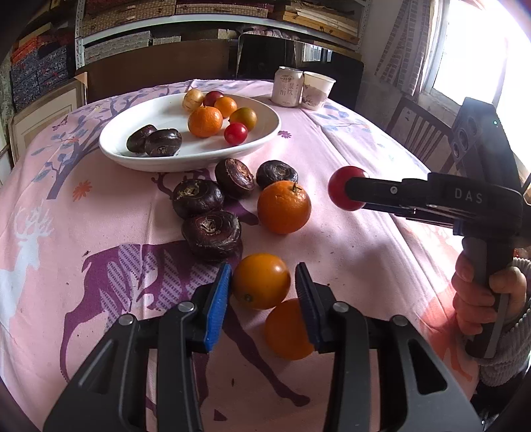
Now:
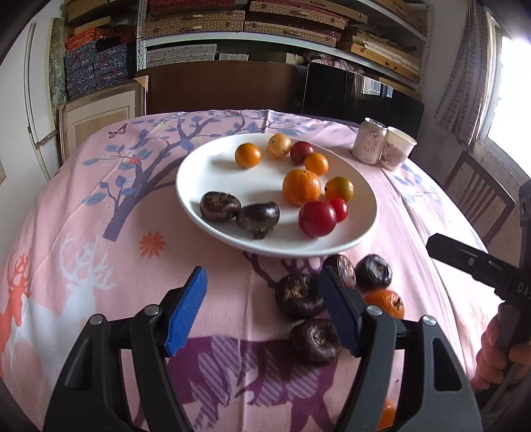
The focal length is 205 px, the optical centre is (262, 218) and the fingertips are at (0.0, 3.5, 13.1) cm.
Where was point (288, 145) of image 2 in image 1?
[201, 97]
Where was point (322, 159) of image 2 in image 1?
[230, 101]
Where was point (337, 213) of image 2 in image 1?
[235, 133]
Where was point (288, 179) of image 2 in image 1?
[191, 116]
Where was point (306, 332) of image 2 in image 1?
[194, 222]
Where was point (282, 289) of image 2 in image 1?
[176, 192]
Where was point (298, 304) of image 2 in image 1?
[188, 201]
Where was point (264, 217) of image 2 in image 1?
[163, 138]
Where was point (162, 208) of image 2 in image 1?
[92, 164]
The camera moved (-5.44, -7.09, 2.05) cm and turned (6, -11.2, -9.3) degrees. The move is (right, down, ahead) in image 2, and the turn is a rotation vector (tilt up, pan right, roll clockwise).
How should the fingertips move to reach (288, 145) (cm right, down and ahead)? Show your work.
In image 1: (201, 97)
Lens distortion: too large to triangulate
Depth ≈ 31.0 cm
Right of the camera ≈ 4.2 cm
Down from the camera ≈ -11.7 cm
From the fingertips = (right, down, depth) - fingertips = (4.2, -11.7, 31.0) - (0.0, 3.5, 13.1) = (4.2, -15.2, 17.9) cm
Would the fingertips close on that exact spot? no
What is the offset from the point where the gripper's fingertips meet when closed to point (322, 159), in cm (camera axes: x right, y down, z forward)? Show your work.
In image 1: (230, 101)
Lens distortion: too large to triangulate
Depth ≈ 28.4 cm
Right of the camera ≈ 8.9 cm
Down from the camera ≈ -8.7 cm
From the fingertips = (right, down, depth) - fingertips = (8.9, -8.7, 28.4) - (0.0, 3.5, 13.1) = (8.9, -12.2, 15.3) cm
Would the fingertips close on that exact spot? no
